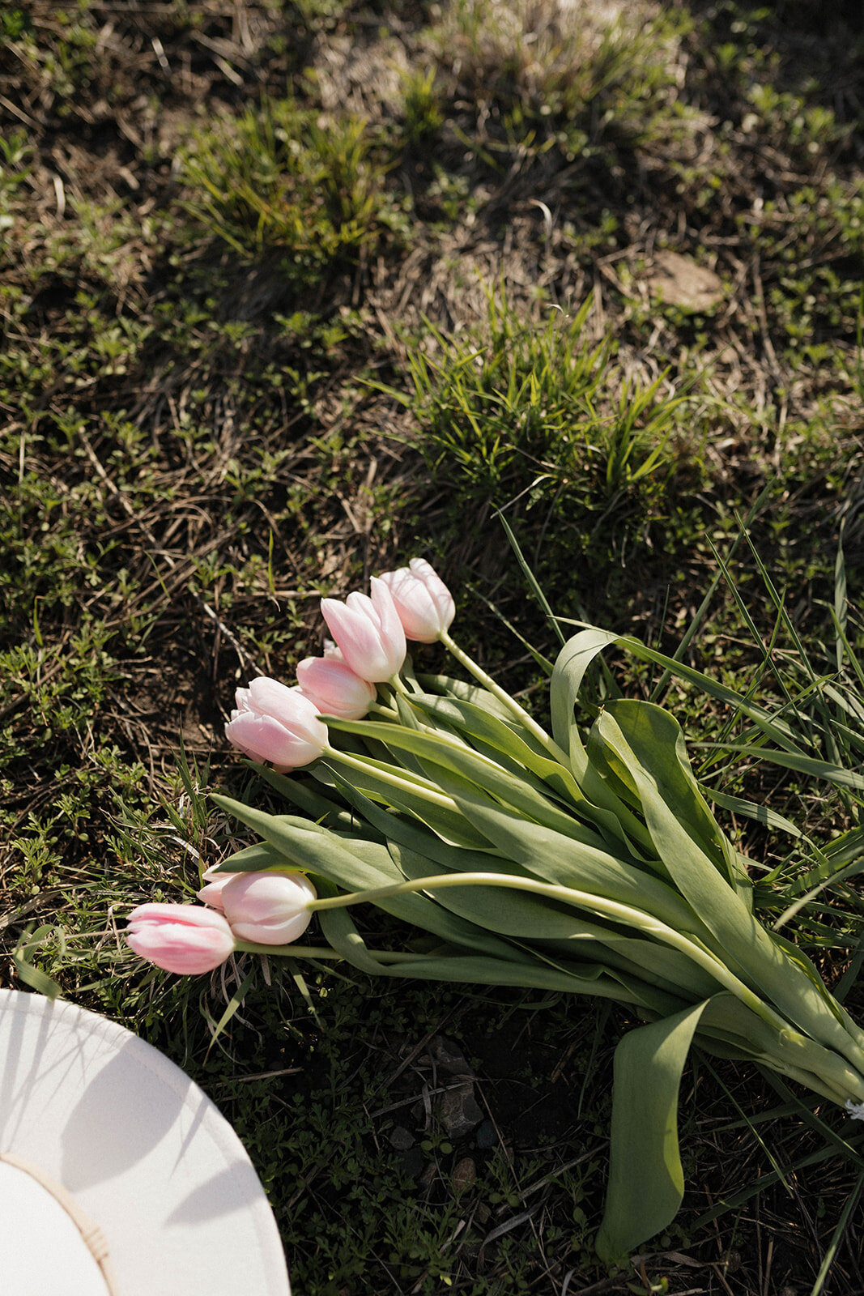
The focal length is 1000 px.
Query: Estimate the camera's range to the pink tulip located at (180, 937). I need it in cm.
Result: about 48.5 centimetres
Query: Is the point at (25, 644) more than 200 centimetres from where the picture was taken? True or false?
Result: false
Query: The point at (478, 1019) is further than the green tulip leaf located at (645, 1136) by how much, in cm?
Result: about 12.2 centimetres
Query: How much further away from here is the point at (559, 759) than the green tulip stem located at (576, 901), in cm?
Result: about 7.6 centimetres
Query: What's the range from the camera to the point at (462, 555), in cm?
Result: about 71.9 centimetres
